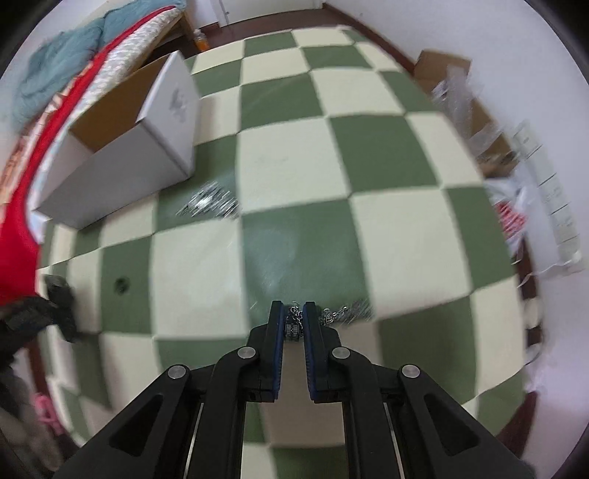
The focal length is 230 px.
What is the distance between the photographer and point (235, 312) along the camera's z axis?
0.135m

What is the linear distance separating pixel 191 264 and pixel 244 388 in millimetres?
107

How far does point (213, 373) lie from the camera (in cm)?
6.0

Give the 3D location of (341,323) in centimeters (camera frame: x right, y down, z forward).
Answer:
(2.8, 4.3, 12.6)

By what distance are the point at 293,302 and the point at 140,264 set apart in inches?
4.93

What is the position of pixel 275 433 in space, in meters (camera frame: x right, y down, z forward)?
(-0.011, 0.118, 0.111)

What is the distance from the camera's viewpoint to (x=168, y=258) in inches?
5.88

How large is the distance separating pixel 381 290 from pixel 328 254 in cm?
3.9

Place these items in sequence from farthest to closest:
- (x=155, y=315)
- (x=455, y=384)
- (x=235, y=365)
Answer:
1. (x=155, y=315)
2. (x=455, y=384)
3. (x=235, y=365)

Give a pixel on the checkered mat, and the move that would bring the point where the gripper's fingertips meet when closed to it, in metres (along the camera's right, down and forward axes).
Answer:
[295,147], offset (0.000, -0.115, 0.032)

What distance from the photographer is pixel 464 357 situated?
108 millimetres

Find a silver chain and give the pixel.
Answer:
(295, 324)

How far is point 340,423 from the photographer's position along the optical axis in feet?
0.357

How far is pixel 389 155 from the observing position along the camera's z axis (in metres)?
0.152

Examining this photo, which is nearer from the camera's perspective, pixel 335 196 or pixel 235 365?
pixel 235 365

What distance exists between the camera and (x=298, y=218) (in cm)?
14.6

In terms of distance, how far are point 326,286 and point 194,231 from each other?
0.099 meters

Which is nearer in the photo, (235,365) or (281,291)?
(235,365)

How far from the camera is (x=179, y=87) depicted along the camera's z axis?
141 millimetres
